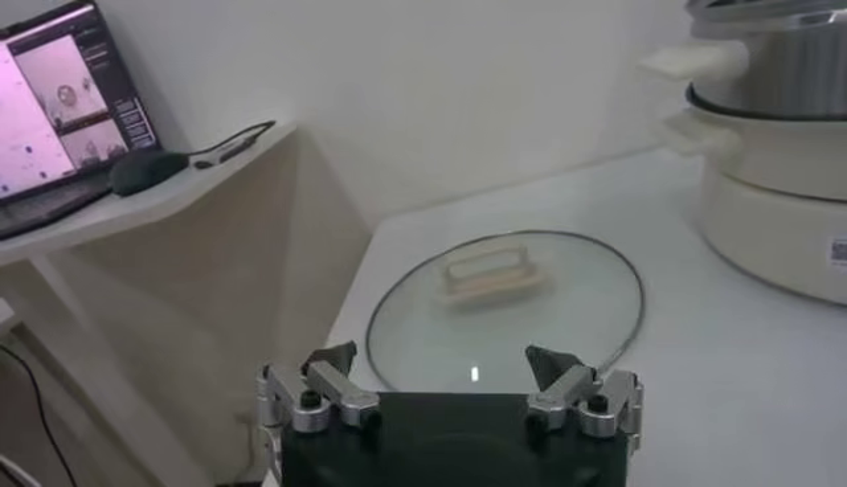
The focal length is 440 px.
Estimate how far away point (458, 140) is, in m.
0.69
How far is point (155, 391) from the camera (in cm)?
106.6
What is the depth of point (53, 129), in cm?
71.7
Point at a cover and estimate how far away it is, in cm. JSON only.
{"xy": [531, 331], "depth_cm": 40.2}
